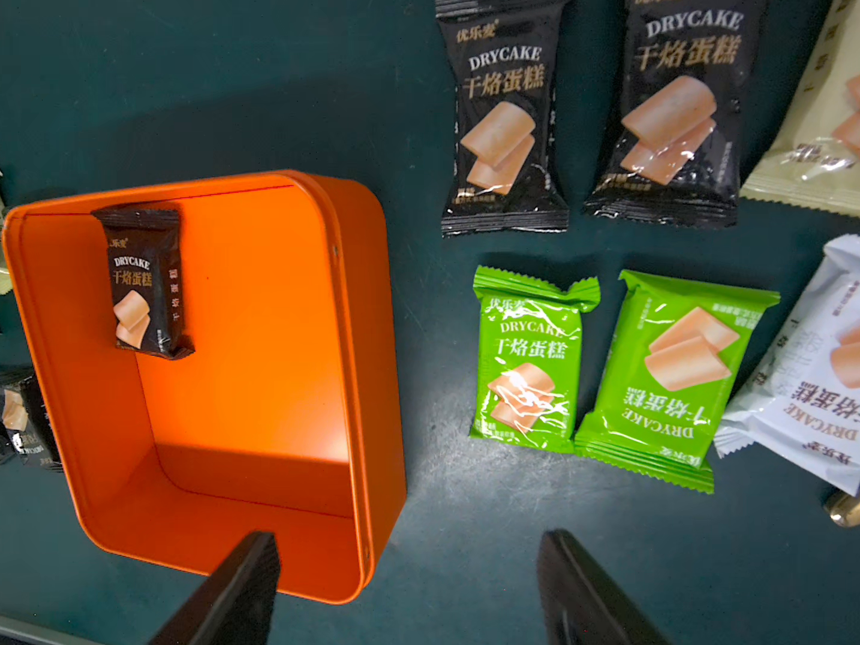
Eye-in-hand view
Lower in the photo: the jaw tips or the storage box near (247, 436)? The jaw tips are lower in the photo.
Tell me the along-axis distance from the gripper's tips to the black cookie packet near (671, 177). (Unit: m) In the pointing direction, the distance still to close between the jaws and the black cookie packet near (671, 177) is 0.096 m.
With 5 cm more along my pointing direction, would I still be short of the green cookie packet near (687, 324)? Yep
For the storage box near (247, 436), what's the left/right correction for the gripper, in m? The TCP must translate sideways to align with the storage box near (247, 436), by 0.099 m to the left.
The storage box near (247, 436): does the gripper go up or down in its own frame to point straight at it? To aim directly at the storage box near (247, 436), the end effector must shift, in its own frame, down.
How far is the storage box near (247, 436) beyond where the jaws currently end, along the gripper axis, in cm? The storage box near (247, 436) lies ahead of the gripper tips, along the gripper axis, by 14.3 cm.
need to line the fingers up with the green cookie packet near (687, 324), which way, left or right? To grasp the green cookie packet near (687, 324), the jaws have to slide right.
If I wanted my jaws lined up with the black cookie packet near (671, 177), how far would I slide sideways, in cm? Laterally, the black cookie packet near (671, 177) lies away from the gripper tips by 9.7 cm to the right.
